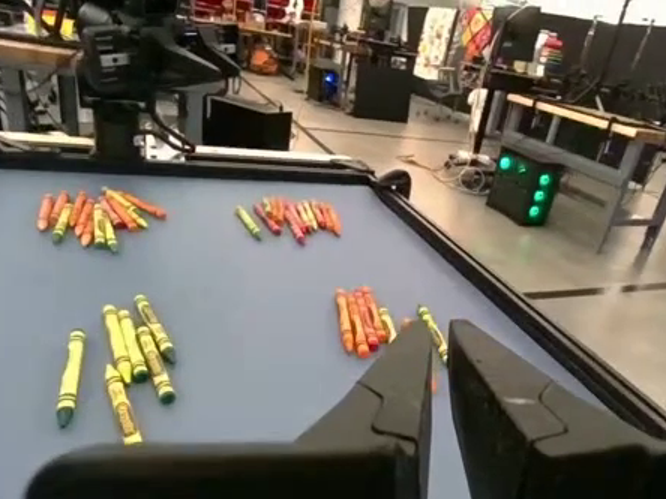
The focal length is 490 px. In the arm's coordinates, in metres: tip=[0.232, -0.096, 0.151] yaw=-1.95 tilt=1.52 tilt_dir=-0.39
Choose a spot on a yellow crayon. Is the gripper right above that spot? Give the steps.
Yellow crayon: at (123, 411)
Going straight down, the gripper lands: below the image
Offset right in the image ≈ -0.135 m
Offset up in the image ≈ 0.131 m
Image right, in the arm's axes = (cos(yaw), sin(yaw)) = (cos(-1.95), sin(-1.95)) = (-0.370, -0.929)
Image up, in the arm's axes = (-sin(yaw), cos(yaw)) = (0.929, -0.370)
Move = offset right × image right + offset up × image up = -0.135 × (-0.370, -0.929) + 0.131 × (0.929, -0.370) = (0.172, 0.077) m
Goal = tip + move = (0.232, -0.096) + (0.172, 0.077) = (0.404, -0.019) m
Length of the move = √(0.172² + 0.077²) = 0.188 m
Lined up (within 0.02 m)? 0.188 ≥ 0.02, so no
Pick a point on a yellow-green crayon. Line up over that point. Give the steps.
Yellow-green crayon: at (77, 337)
Going straight down, the gripper lands: below the image
Offset right in the image ≈ -0.195 m
Offset up in the image ≈ 0.188 m
Image right, in the arm's axes = (cos(yaw), sin(yaw)) = (cos(-1.95), sin(-1.95)) = (-0.370, -0.929)
Image up, in the arm's axes = (-sin(yaw), cos(yaw)) = (0.929, -0.370)
Move = offset right × image right + offset up × image up = -0.195 × (-0.370, -0.929) + 0.188 × (0.929, -0.370) = (0.247, 0.112) m
Goal = tip + move = (0.232, -0.096) + (0.247, 0.112) = (0.479, 0.016) m
Length of the move = √(0.247² + 0.112²) = 0.271 m
Already lined up (within 0.02 m)? 0.271 ≥ 0.02, so no
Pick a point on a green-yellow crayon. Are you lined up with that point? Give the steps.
Green-yellow crayon: at (143, 306)
Going straight down, the gripper lands: below the image
Offset right in the image ≈ -0.173 m
Offset up in the image ≈ 0.241 m
Image right, in the arm's axes = (cos(yaw), sin(yaw)) = (cos(-1.95), sin(-1.95)) = (-0.370, -0.929)
Image up, in the arm's axes = (-sin(yaw), cos(yaw)) = (0.929, -0.370)
Move = offset right × image right + offset up × image up = -0.173 × (-0.370, -0.929) + 0.241 × (0.929, -0.370) = (0.288, 0.072) m
Goal = tip + move = (0.232, -0.096) + (0.288, 0.072) = (0.520, -0.024) m
Length of the move = √(0.288² + 0.072²) = 0.297 m
Lined up (within 0.02 m)? 0.297 ≥ 0.02, so no
